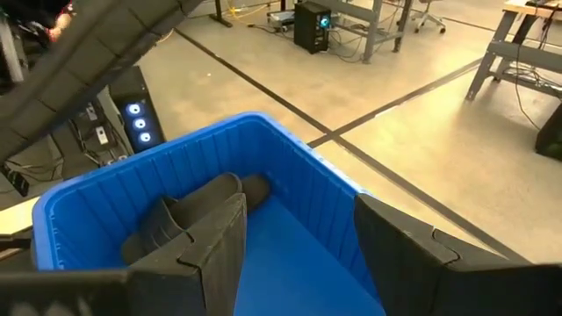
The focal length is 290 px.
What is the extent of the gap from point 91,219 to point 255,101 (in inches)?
91.51

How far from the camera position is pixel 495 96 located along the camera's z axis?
8.845 ft

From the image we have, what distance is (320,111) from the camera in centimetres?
259.6

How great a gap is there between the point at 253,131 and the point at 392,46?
3630 millimetres

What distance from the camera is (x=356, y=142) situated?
224.6 cm

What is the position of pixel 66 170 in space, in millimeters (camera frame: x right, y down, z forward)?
(-416, 30, 554)

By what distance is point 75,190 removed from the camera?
471mm

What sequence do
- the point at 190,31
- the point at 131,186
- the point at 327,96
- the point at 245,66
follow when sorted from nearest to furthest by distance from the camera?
the point at 131,186
the point at 327,96
the point at 245,66
the point at 190,31

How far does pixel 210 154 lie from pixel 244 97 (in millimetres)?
2268

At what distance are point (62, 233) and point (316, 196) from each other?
1.419ft

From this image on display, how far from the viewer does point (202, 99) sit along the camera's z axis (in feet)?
9.177

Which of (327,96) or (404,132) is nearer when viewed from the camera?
(404,132)

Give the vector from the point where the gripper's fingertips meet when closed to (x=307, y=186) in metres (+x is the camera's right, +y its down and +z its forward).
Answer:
(0.047, 0.044, 0.469)

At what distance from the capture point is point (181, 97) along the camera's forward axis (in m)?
2.837

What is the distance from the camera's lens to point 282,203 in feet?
2.268

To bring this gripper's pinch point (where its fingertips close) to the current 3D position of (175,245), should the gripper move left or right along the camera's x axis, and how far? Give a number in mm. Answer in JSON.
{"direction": "left", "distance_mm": 34}

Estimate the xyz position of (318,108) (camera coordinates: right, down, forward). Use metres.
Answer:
(0.361, -0.432, 2.634)

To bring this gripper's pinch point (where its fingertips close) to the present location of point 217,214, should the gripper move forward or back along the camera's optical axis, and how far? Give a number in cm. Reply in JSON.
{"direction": "back", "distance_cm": 2.6}

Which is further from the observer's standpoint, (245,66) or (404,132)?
(245,66)

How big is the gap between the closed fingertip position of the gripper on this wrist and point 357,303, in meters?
0.499

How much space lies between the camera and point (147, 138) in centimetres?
194.3

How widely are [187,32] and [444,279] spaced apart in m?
4.828

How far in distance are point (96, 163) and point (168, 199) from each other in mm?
163

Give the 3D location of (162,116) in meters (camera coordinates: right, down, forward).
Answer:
(-1.057, -0.356, 2.600)

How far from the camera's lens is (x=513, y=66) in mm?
2544

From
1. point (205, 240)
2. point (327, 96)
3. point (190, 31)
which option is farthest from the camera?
point (190, 31)

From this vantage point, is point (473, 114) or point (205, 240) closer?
point (205, 240)
